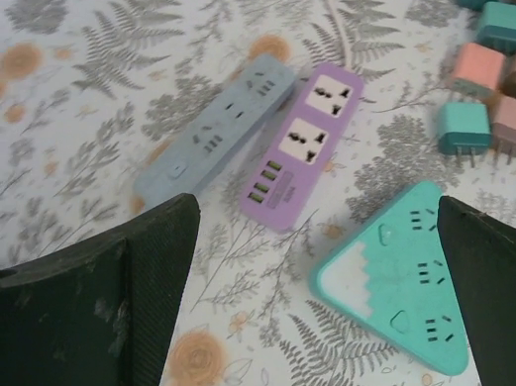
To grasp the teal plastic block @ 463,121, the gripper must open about 4.5cm.
